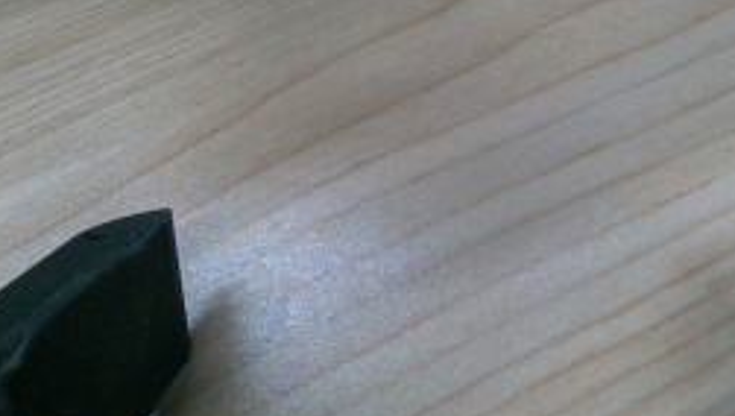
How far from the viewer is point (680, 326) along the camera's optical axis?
12.3 cm

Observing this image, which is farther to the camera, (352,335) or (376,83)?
(376,83)

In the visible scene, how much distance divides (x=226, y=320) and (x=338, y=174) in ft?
0.131

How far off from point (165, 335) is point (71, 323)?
21 millimetres

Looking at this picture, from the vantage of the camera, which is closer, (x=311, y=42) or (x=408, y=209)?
(x=408, y=209)

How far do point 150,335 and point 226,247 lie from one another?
0.166 ft

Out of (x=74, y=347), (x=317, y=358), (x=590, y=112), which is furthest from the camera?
(x=590, y=112)

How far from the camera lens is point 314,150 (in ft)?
0.487

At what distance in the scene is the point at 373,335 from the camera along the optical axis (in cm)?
12.8

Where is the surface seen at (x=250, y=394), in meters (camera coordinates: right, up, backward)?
(-0.022, -0.036, -0.125)

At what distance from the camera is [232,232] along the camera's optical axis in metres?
0.141

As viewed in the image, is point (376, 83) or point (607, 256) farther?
point (376, 83)

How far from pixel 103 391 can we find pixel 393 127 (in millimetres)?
90

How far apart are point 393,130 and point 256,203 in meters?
0.036

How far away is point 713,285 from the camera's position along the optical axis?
126 mm

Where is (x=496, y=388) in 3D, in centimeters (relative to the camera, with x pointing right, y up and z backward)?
(2.5, -3.5, -12.1)

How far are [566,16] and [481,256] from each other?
0.237 ft

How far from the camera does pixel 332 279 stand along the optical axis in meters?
0.134

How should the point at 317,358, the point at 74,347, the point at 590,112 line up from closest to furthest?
the point at 74,347
the point at 317,358
the point at 590,112

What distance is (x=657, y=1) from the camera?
0.162 meters

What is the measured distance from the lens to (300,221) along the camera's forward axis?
14.1 centimetres

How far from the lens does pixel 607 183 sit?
139 millimetres

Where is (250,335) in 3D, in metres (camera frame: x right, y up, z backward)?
(-0.023, -0.026, -0.130)
